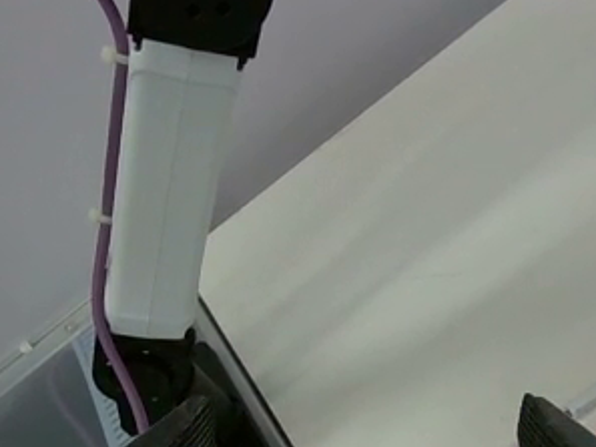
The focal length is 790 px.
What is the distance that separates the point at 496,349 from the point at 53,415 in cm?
43.6

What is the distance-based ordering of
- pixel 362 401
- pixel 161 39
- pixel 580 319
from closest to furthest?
pixel 161 39, pixel 580 319, pixel 362 401

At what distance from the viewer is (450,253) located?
61.4 centimetres

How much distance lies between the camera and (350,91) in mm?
887

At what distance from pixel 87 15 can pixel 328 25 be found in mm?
242

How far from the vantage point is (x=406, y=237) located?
0.66 m

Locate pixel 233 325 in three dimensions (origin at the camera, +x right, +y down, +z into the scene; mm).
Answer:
(-55, 91, 693)

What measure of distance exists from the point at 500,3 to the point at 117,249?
2.049 ft

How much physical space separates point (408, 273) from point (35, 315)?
43.2 cm

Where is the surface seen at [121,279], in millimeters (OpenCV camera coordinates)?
(-103, 34, 474)

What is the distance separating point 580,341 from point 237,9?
0.30m

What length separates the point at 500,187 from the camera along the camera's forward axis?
63.9cm

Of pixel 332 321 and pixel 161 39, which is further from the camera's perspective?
pixel 332 321

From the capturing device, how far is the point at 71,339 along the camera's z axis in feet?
2.68

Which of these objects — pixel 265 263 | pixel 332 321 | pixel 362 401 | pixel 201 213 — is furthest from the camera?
pixel 265 263

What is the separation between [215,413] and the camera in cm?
57.2

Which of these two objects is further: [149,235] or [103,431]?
[103,431]

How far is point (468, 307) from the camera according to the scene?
0.56 m

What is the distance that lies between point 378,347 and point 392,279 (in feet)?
0.22

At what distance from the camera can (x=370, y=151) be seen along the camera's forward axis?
77.5cm

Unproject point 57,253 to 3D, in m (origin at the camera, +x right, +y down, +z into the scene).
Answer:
(-0.245, 0.033, 0.833)

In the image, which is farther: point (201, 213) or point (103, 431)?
point (103, 431)

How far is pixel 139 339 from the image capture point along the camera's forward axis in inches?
19.68
